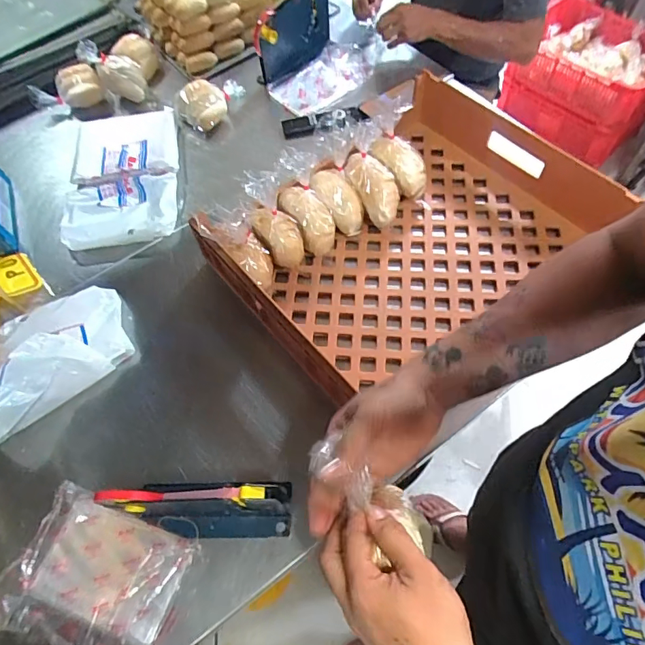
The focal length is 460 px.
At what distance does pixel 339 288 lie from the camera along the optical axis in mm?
780

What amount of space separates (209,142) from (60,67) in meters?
0.370

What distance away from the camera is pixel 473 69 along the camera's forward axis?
46.27 inches

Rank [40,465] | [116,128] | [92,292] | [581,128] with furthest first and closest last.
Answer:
1. [581,128]
2. [116,128]
3. [92,292]
4. [40,465]

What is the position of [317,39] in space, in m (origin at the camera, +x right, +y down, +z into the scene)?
(-0.012, -0.648, 1.060)

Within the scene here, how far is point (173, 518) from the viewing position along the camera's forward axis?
621 millimetres

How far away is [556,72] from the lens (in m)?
1.584

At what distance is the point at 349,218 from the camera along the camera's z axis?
0.794 metres

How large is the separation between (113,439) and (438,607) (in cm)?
55.6

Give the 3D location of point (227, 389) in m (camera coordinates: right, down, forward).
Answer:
(-0.147, 0.104, 0.718)

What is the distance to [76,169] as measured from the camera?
932 millimetres

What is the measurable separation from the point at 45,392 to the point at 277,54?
33.37 inches

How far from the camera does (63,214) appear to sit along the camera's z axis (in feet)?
2.896

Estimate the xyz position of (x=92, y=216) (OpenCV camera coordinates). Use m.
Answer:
(-0.429, -0.199, 0.865)

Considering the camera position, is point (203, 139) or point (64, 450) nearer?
point (64, 450)

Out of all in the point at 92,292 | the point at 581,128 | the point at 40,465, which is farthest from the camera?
the point at 581,128

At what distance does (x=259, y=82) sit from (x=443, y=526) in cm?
114.7

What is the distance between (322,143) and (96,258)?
1.481 ft

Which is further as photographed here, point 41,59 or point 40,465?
point 41,59

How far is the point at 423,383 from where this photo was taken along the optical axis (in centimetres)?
41.4

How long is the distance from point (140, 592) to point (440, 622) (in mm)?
400

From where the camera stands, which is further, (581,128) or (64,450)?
(581,128)

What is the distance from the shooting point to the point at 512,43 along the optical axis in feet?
3.384
